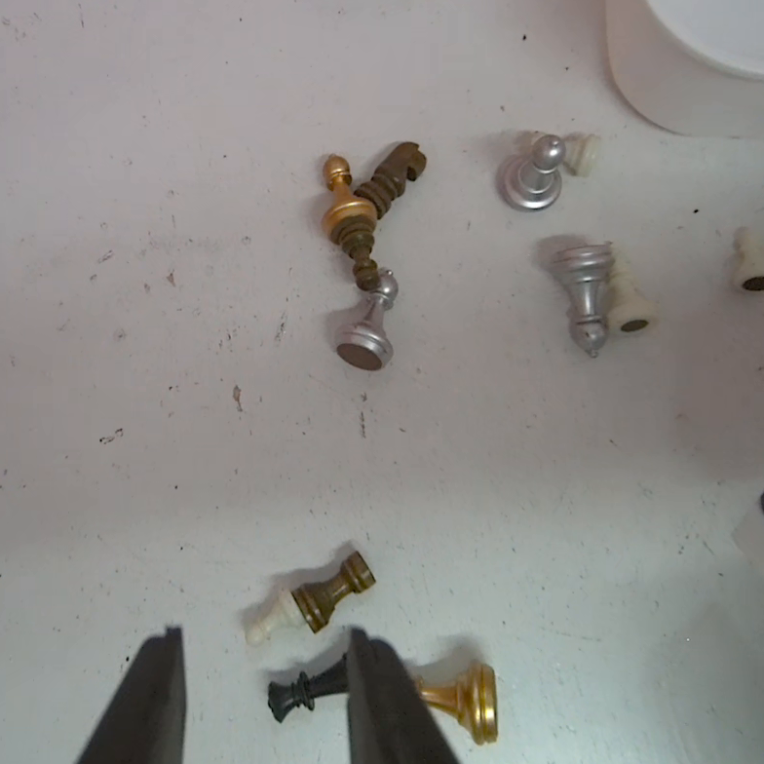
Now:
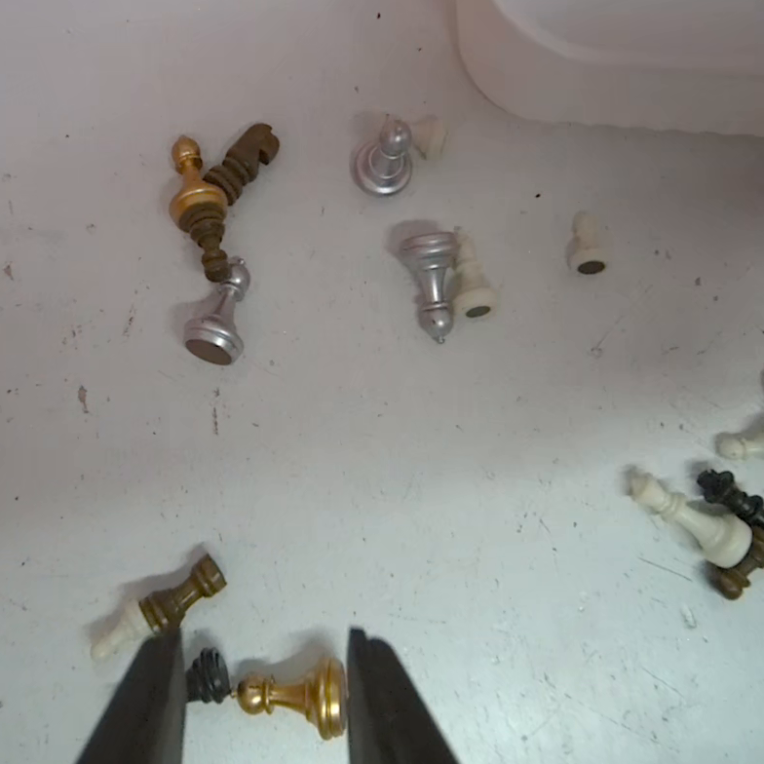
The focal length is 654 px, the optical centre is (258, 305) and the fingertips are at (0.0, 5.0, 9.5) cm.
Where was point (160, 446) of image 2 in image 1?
[309, 446]
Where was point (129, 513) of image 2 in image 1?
[280, 507]
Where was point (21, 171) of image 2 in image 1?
[184, 188]
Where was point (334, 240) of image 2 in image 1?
[481, 253]
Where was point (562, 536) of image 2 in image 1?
[729, 560]
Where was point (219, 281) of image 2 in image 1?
[369, 290]
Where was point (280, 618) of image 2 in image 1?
[427, 621]
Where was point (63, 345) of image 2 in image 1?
[220, 347]
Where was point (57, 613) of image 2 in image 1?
[212, 597]
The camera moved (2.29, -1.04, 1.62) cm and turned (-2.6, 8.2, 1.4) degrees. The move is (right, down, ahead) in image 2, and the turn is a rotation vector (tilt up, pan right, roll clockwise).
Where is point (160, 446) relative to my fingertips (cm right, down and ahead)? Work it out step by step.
Match in image 1: (309, 446)
Lens distortion: small
With the camera's turn undone = (309, 446) rotated by (2.6, -8.2, -1.4) degrees = (218, 415)
Disparity in x = 218 - 160 = 58 px
Pixels from centre = 218 - 258 = -40 px
Depth = (focal length * move right - pixels from centre * move ahead) / disparity = (654 * 2.29 - (-40) * 1.62) / 58 = (1497.66 - (-64.8)) / 58 = 1562.46 / 58 = 26.9 cm
Right of the camera: about -4.0 cm
Down from the camera: about 5.4 cm
From the fingertips = (right, down, depth) - fingertips = (-4.0, 5.4, 26.9) - (0.0, 5.0, 9.5) = (-4.0, 0.4, 17.4) cm
Is that point where the fingertips would close? no
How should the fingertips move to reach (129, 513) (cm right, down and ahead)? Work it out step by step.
Match in image 1: (280, 507)
Lens distortion: small
With the camera's turn undone = (280, 507) rotated by (2.6, -8.2, -1.4) degrees = (191, 476)
Disparity in x = 191 - 129 = 62 px
Pixels from centre = 191 - 258 = -67 px
Depth = (focal length * move right - pixels from centre * move ahead) / disparity = (654 * 2.29 - (-67) * 1.62) / 62 = (1497.66 - (-108.54)) / 62 = 1606.2 / 62 = 25.9 cm
Right of the camera: about -5.1 cm
Down from the camera: about 7.7 cm
From the fingertips = (right, down, depth) - fingertips = (-5.1, 7.7, 25.9) - (0.0, 5.0, 9.5) = (-5.1, 2.7, 16.4) cm
Is that point where the fingertips would close? no
